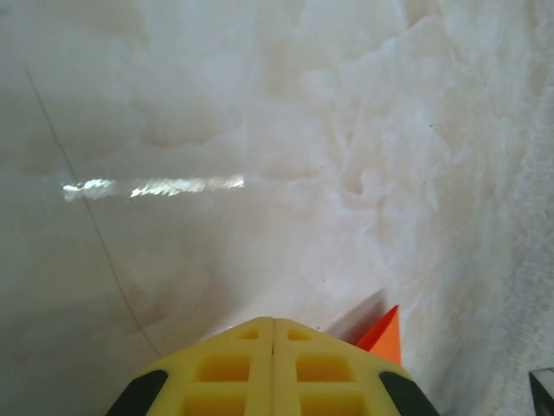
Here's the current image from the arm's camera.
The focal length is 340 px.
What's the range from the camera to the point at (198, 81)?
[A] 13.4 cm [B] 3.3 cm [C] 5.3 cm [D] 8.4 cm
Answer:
[D]
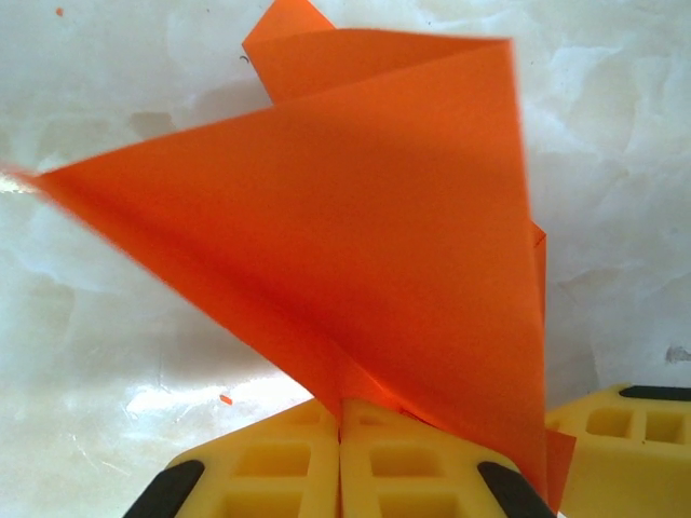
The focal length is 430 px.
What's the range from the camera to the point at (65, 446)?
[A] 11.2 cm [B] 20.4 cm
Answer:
[A]
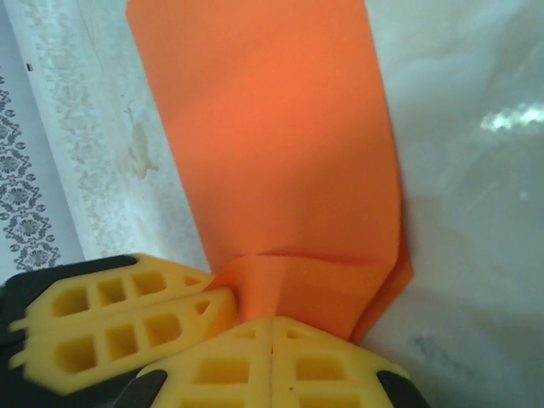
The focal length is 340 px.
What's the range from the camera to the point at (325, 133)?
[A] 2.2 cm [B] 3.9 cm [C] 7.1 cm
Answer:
[C]
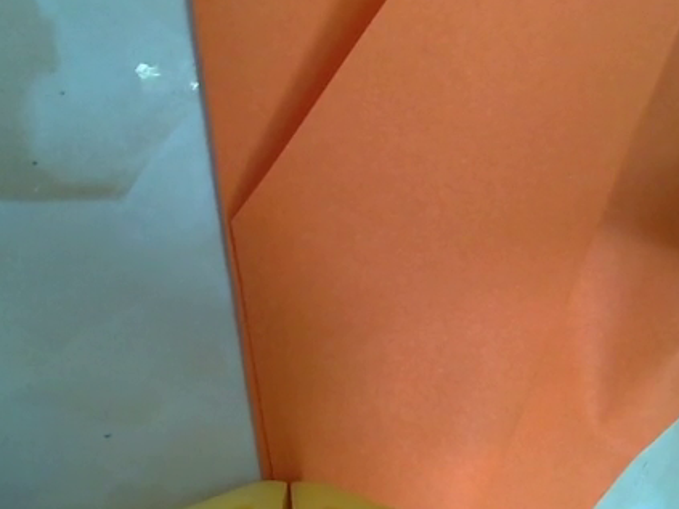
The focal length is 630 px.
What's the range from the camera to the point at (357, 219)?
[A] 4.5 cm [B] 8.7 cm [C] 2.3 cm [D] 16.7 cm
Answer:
[B]
